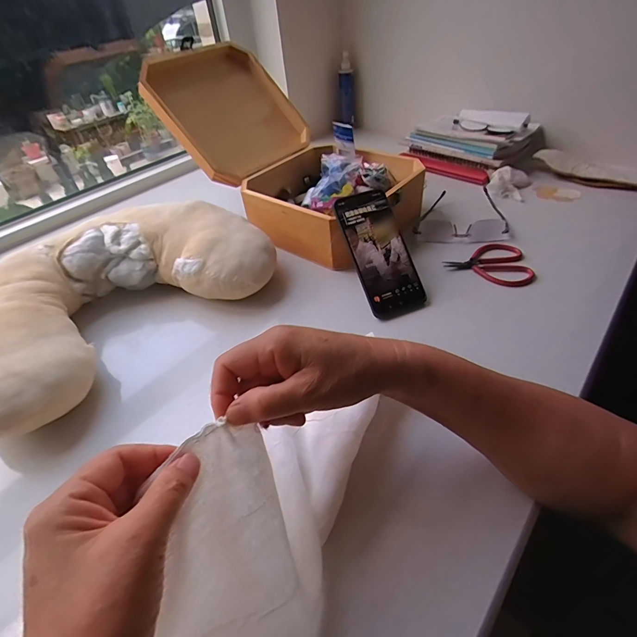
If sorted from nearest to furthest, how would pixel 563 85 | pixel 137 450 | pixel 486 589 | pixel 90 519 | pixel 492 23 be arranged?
pixel 90 519
pixel 137 450
pixel 486 589
pixel 563 85
pixel 492 23

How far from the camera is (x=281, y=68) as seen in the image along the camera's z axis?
0.853 m

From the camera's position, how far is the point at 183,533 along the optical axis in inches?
8.68

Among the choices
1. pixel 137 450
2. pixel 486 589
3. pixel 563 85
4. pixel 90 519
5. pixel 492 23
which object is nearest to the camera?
pixel 90 519

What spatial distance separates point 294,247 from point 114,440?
40.8 cm

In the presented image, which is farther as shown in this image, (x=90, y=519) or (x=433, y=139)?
(x=433, y=139)

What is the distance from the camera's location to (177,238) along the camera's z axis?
513 mm

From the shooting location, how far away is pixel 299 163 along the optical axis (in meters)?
0.697

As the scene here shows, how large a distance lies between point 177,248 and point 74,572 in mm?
416

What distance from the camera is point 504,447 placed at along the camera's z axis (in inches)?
10.62

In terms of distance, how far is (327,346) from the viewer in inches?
9.61

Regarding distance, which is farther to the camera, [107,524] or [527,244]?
[527,244]

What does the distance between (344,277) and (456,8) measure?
0.557 metres

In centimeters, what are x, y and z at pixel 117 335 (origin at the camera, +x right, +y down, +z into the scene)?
(-30.6, 2.6, 55.5)

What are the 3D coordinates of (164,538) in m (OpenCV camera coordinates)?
(-0.075, 0.107, 0.177)

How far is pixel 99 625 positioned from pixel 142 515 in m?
0.041

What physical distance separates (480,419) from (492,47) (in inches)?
25.15

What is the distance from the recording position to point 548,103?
0.617 m

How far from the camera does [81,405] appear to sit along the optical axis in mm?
396

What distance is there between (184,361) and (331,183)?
39.4 centimetres

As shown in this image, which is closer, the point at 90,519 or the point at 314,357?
the point at 90,519

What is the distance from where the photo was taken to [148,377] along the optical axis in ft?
1.887

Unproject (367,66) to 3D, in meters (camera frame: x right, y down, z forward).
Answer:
(0.128, -0.655, 0.945)
